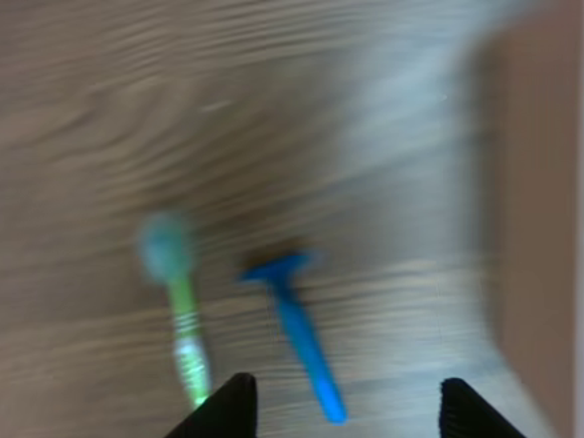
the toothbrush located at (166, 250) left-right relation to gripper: Left
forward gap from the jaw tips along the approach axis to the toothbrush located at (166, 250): 0.135 meters
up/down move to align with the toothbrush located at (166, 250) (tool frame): 0.034 meters down
